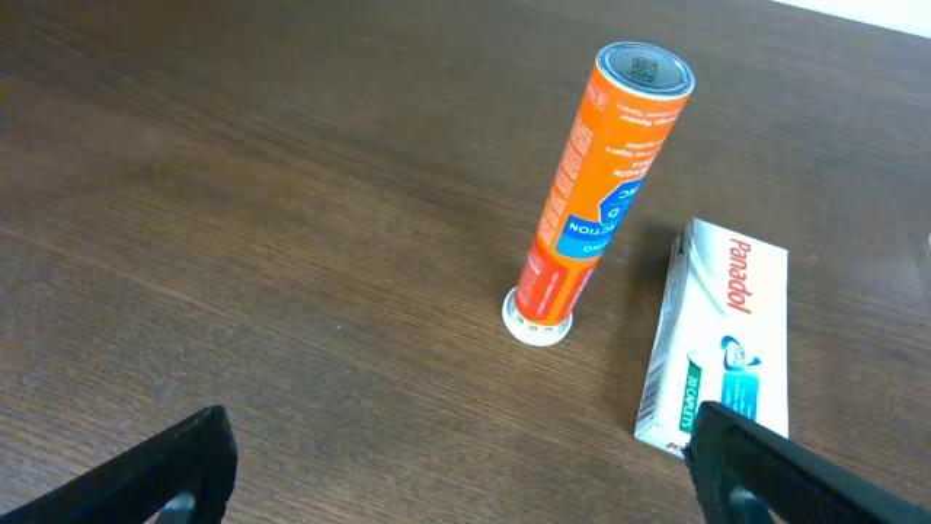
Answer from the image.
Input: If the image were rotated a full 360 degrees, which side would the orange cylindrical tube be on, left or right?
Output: Right
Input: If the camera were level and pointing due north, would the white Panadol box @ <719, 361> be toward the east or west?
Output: East
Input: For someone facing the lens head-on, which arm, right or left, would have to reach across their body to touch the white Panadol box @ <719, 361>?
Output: Right
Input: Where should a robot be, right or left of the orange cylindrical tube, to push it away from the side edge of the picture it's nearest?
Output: Right
